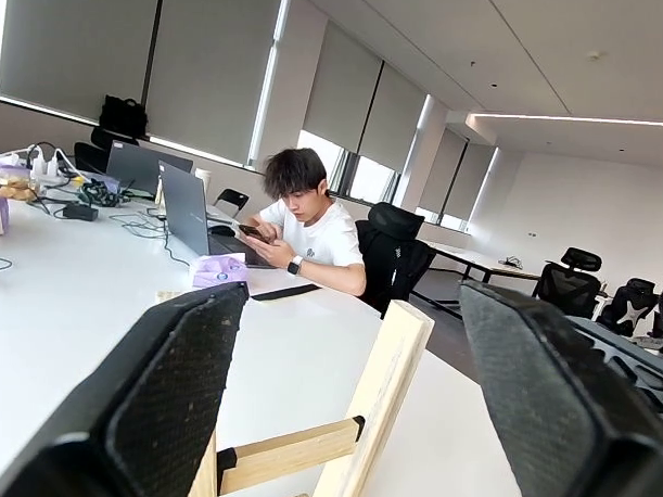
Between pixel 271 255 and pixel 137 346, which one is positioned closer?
pixel 137 346

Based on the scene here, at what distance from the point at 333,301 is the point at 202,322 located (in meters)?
0.761

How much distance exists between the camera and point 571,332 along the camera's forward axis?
2.43 inches

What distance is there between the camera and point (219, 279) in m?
0.697

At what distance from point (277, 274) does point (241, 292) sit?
2.571 ft

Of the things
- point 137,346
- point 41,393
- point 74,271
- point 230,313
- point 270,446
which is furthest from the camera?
point 74,271

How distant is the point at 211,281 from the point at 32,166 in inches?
31.13

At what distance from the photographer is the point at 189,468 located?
0.213ft

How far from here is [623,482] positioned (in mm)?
45

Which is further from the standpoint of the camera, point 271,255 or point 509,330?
point 271,255

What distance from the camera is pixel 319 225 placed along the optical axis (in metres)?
1.046

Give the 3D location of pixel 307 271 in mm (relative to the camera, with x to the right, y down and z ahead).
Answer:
(-65, 65, 907)

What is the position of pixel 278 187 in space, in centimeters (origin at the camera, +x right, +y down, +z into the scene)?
(-15.7, -18.1, 99.3)

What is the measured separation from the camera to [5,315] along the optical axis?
0.410 metres

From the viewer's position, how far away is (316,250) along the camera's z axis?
103.2 centimetres

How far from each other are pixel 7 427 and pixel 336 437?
290mm

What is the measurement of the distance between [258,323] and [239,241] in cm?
50.6

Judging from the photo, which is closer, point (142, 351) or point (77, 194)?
point (142, 351)

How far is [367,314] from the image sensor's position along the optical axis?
2.671 feet

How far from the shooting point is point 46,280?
1.673ft

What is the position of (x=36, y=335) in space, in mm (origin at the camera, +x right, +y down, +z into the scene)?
(-347, 103, 393)

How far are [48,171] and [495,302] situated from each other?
1.339m

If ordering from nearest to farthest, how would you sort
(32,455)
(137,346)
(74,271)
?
(32,455), (137,346), (74,271)
